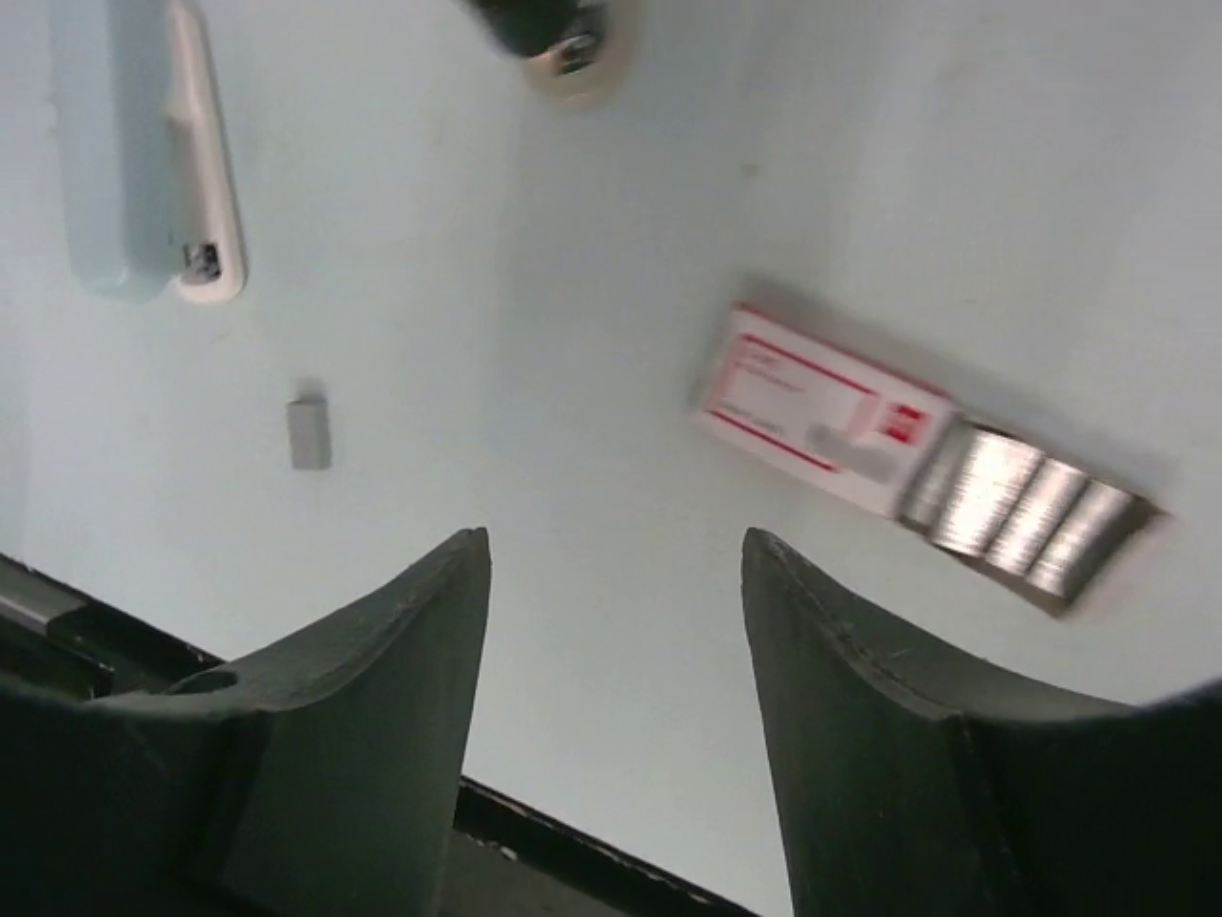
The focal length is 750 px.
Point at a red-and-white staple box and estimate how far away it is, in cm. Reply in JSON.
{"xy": [821, 405], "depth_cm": 21.4}
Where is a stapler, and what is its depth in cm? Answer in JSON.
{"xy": [144, 155], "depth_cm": 24.5}
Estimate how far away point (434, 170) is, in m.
0.246
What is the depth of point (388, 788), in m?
0.086
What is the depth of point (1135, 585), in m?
0.205
